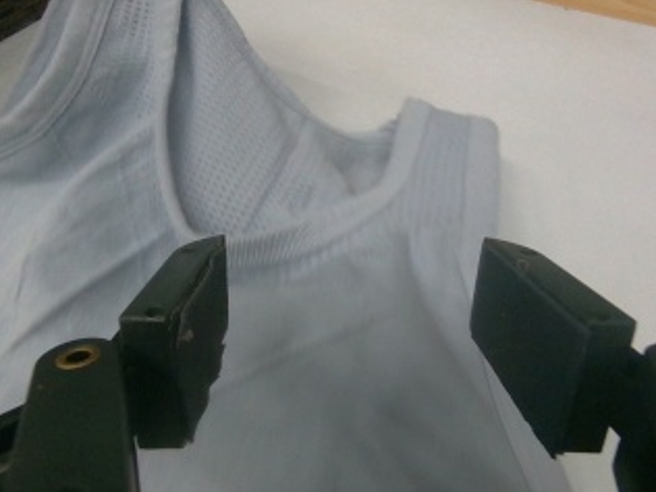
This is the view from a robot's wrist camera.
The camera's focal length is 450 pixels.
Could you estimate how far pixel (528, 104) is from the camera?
281 mm.

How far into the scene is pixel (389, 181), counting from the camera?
221 mm.

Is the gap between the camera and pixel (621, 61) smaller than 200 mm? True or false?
False.

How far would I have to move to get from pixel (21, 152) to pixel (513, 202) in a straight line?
251 mm.

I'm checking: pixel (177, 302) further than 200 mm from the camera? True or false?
False.

